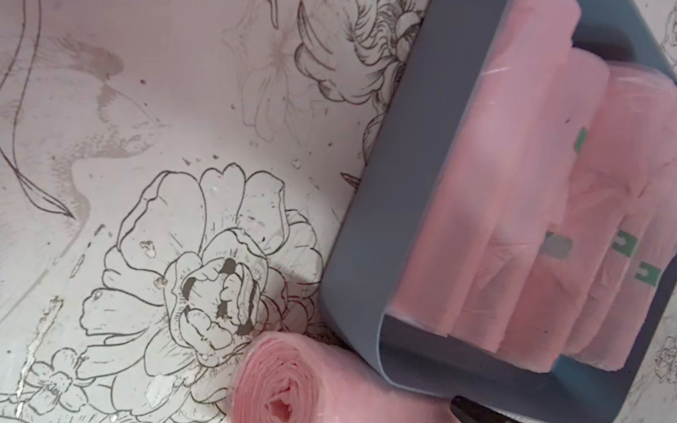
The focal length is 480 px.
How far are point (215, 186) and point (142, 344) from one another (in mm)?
63

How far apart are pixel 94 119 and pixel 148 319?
7.1 cm

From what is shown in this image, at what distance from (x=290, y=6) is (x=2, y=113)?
110mm

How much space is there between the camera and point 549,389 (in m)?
0.386

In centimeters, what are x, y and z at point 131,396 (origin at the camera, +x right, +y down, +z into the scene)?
(-7.8, 6.6, 16.7)

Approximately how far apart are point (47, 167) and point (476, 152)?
0.517ft

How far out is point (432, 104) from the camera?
215mm

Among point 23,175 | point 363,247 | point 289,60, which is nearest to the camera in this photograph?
point 23,175

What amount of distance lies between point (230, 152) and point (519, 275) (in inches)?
5.59

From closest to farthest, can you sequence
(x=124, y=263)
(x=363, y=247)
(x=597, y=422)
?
(x=124, y=263), (x=363, y=247), (x=597, y=422)

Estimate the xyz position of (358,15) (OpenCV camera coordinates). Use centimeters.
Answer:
(0.5, -7.4, 21.2)

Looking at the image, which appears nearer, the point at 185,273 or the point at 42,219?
the point at 42,219

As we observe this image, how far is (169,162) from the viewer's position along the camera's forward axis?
163mm

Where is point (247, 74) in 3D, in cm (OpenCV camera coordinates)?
(-3.4, -4.7, 17.9)

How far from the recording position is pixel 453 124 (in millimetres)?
204

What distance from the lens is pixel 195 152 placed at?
169 mm

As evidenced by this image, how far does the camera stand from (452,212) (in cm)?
20.7

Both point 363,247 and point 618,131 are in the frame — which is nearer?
point 363,247

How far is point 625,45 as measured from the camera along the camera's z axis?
0.289m

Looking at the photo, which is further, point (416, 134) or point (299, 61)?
point (416, 134)

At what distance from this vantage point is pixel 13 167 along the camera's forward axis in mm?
126

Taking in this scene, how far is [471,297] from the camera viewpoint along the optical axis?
0.224m

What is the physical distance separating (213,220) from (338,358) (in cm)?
7.1
